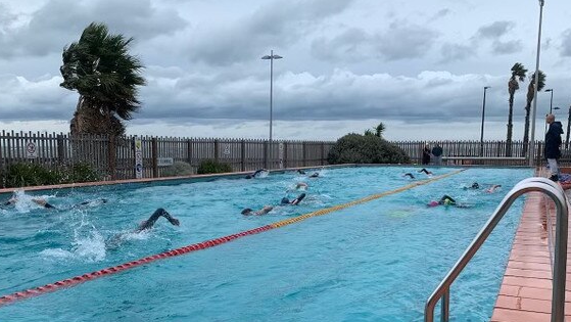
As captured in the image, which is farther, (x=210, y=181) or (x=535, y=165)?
(x=535, y=165)

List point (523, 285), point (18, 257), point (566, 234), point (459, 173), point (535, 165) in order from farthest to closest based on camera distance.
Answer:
point (535, 165)
point (459, 173)
point (18, 257)
point (523, 285)
point (566, 234)

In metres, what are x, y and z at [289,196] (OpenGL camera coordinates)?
(0.11, -0.99, -13.41)

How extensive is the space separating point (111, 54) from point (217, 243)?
1177 cm

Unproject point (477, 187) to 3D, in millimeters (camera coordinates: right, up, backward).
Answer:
(5995, -831, -15355)

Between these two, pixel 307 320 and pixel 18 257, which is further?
pixel 18 257

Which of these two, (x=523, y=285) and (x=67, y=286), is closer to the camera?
(x=523, y=285)

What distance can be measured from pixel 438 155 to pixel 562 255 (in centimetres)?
2649

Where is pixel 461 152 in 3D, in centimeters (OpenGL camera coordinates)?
(1205, 56, -3369)

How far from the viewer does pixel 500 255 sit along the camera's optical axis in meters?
6.02

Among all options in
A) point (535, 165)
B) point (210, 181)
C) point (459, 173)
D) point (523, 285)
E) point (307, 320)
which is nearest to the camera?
point (523, 285)

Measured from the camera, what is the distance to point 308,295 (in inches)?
189

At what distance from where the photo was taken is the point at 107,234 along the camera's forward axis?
762 centimetres

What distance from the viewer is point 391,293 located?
488cm

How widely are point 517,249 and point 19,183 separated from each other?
454 inches

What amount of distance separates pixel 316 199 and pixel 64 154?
24.8ft

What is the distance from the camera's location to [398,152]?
29.5 m

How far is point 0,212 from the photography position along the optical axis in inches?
371

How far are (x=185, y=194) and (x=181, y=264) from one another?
7603mm

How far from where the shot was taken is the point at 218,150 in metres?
20.3

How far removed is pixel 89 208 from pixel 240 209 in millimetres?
3311

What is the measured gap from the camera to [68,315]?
13.2 ft

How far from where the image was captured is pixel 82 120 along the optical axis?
16.0 meters
